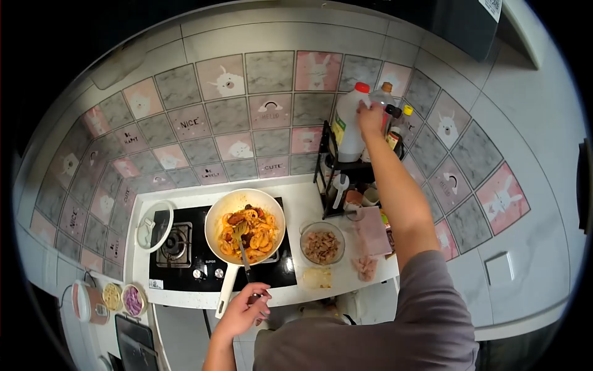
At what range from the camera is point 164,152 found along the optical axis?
63.2 cm

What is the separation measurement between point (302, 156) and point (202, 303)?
786 millimetres

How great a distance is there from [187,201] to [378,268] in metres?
0.97

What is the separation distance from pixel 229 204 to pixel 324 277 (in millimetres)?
496

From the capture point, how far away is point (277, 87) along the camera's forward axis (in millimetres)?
537

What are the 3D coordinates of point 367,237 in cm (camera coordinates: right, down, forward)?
(27.6, 22.0, 75.9)

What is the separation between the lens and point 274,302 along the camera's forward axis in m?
0.64

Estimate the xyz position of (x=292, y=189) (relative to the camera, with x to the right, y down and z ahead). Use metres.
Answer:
(-0.050, 0.015, 0.928)

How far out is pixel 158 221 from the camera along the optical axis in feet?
2.51

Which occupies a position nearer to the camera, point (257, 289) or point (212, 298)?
point (257, 289)

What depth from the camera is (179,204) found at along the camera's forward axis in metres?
0.84

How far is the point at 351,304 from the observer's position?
1059 mm

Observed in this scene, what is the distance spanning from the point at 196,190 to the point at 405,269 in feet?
3.06

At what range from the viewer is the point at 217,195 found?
0.87 m

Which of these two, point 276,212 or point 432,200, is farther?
point 276,212

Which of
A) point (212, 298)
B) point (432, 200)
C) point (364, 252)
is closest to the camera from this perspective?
point (432, 200)

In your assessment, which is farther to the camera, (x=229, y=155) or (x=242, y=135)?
(x=229, y=155)

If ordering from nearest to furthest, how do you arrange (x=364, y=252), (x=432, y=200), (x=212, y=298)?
(x=432, y=200) → (x=212, y=298) → (x=364, y=252)

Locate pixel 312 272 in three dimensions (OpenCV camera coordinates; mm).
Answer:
(41, 353, 717)

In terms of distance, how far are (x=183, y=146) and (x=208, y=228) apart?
0.34 m

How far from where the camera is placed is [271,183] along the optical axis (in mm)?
918

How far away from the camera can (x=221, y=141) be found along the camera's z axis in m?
0.67

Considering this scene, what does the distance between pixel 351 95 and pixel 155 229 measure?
1070mm
